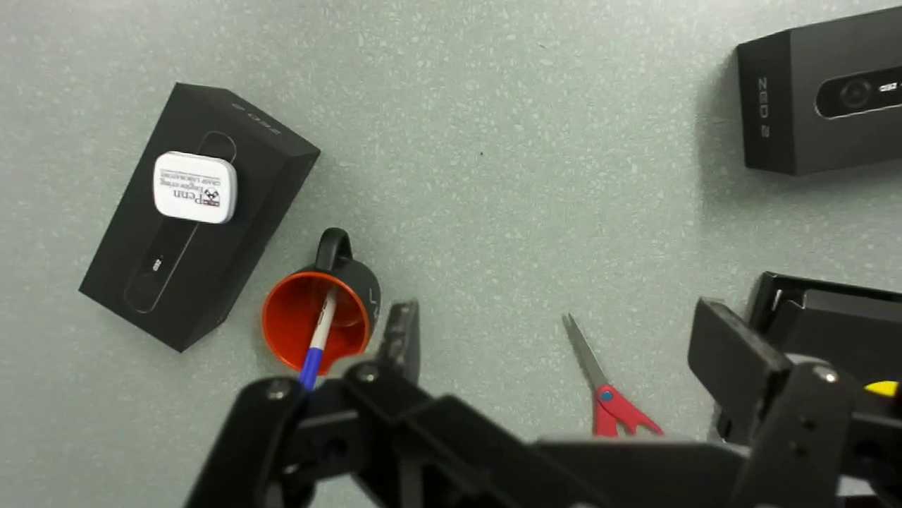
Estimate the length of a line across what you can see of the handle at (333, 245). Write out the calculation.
Physical span ≈ 3.4 cm
Edge pixels: (333, 227), (333, 268)
Span in the image = 268 − 227 = 41 px
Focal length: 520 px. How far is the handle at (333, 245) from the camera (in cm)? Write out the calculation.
Distance = focal length × physical span / span in the image = 520 × 3.4 / 41 = 43.1 cm
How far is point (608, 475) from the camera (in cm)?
8.7
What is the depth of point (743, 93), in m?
0.420
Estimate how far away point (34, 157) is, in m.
0.493
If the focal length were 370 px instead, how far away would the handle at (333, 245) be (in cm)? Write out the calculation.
Distance = focal length × physical span / span in the image = 370 × 3.4 / 41 = 30.7 cm
